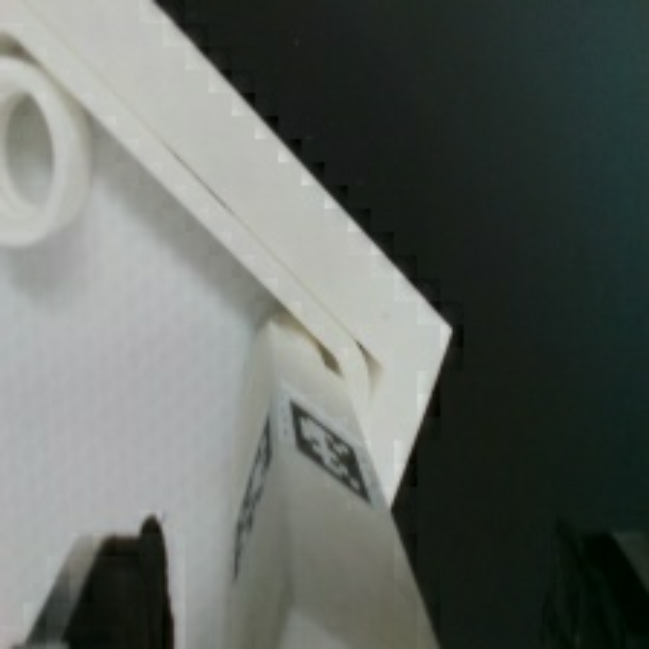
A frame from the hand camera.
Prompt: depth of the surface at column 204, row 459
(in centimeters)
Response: Approximately 19.2 cm

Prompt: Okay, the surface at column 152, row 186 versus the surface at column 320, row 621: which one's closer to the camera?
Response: The surface at column 320, row 621

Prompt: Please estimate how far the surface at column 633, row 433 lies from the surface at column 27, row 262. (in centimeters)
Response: Approximately 27.1 cm

